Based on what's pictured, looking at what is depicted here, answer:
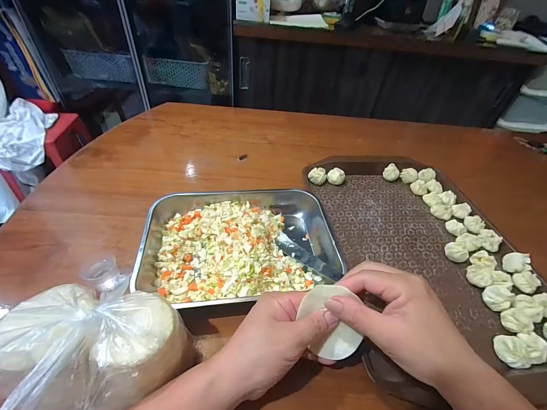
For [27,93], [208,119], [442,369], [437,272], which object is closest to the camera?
[442,369]

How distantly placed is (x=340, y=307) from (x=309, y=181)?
0.993 feet

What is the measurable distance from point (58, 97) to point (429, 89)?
6.398ft

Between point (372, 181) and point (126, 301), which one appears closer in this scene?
point (126, 301)

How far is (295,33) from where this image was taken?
3.954 ft

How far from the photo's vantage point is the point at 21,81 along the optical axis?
51.07 inches

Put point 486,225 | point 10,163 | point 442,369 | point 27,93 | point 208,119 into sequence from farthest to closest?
point 27,93 → point 10,163 → point 208,119 → point 486,225 → point 442,369

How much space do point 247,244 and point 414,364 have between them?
0.713 ft

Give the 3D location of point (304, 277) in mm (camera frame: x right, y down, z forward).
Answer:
(42, 98, 353)

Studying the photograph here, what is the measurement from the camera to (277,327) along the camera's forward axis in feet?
0.758

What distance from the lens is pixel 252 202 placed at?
0.442 metres

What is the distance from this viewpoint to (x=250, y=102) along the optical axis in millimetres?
1405

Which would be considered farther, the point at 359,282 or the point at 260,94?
the point at 260,94

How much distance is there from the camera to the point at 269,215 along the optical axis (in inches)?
16.57

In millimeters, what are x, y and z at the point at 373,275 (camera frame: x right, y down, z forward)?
(90, 64, 237)

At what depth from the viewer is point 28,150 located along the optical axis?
3.882ft

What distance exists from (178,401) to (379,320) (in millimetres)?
170

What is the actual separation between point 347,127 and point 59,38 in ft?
5.277

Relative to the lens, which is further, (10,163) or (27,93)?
(27,93)

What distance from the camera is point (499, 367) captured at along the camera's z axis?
0.986ft

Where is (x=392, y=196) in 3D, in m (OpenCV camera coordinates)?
(0.227, -0.017, 0.500)

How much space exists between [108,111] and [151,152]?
1.514 m

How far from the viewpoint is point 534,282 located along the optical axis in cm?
37.1
